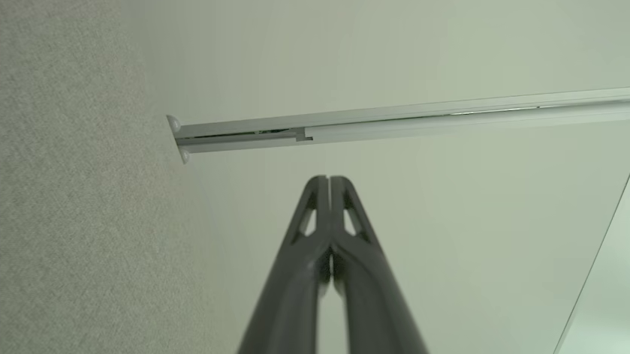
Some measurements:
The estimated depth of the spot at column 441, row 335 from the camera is 1.188 m.
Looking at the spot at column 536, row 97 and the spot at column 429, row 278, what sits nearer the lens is the spot at column 536, row 97.
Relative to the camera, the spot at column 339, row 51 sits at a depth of 0.687 m.
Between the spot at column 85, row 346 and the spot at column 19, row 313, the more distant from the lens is the spot at column 85, row 346.
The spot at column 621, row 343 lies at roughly 1.180 m from the camera.
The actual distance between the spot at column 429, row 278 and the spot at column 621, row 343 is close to 0.793 m.
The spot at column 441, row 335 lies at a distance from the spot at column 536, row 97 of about 0.821 m.
